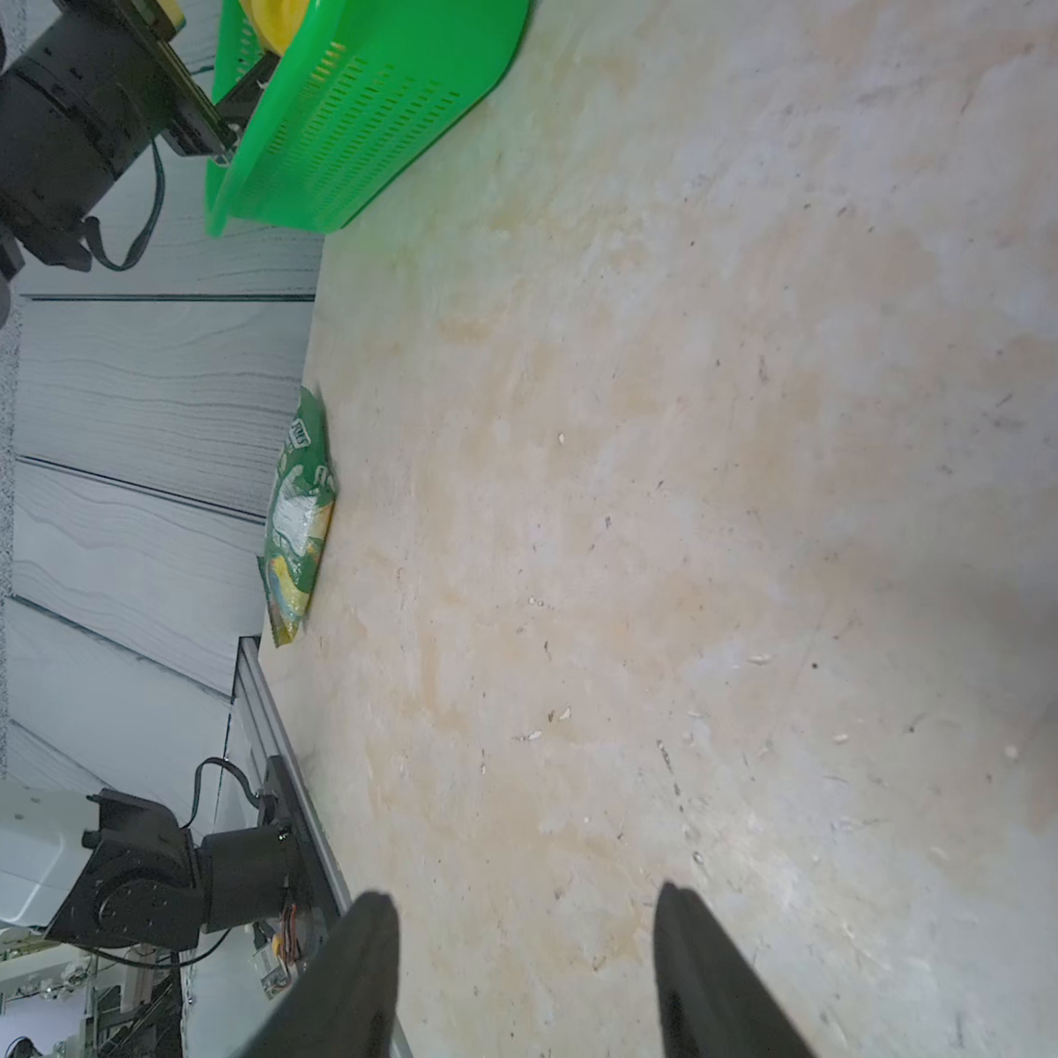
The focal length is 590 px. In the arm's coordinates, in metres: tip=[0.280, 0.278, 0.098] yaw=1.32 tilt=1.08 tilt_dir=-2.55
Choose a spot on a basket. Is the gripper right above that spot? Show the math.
Basket: at (389, 68)
Going straight down, the gripper lands at: (837, 816)
Gap right in the picture ≈ -0.154 m
Gap up in the picture ≈ 0.288 m
Picture right, in the arm's axes = (cos(yaw), sin(yaw)) = (cos(1.32), sin(1.32)) = (0.248, 0.969)
Picture up, in the arm's axes = (-sin(yaw), cos(yaw)) = (-0.969, 0.248)
Move = gap right · picture right + gap up · picture up = -0.154 · (0.248, 0.969) + 0.288 · (-0.969, 0.248) = (-0.317, -0.078) m
Goal = tip + move = (0.280, 0.278) + (-0.317, -0.078) = (-0.037, 0.200) m
Length of the move = √((-0.317)² + (-0.078)²) = 0.326 m
Lined up (within 0.02 m)? 0.326 ≥ 0.02, so no
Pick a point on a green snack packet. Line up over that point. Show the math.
Green snack packet: at (306, 490)
Going straight down, the gripper lands at: (837, 816)
Gap right in the picture ≈ -0.387 m
Gap up in the picture ≈ 0.152 m
Picture right, in the arm's axes = (cos(yaw), sin(yaw)) = (cos(1.32), sin(1.32)) = (0.248, 0.969)
Picture up, in the arm's axes = (-sin(yaw), cos(yaw)) = (-0.969, 0.248)
Move = gap right · picture right + gap up · picture up = -0.387 · (0.248, 0.969) + 0.152 · (-0.969, 0.248) = (-0.243, -0.337) m
Goal = tip + move = (0.280, 0.278) + (-0.243, -0.337) = (0.037, -0.059) m
Length of the move = √((-0.243)² + (-0.337)²) = 0.415 m
Lined up before the move (within 0.02 m)? 0.415 ≥ 0.02, so no
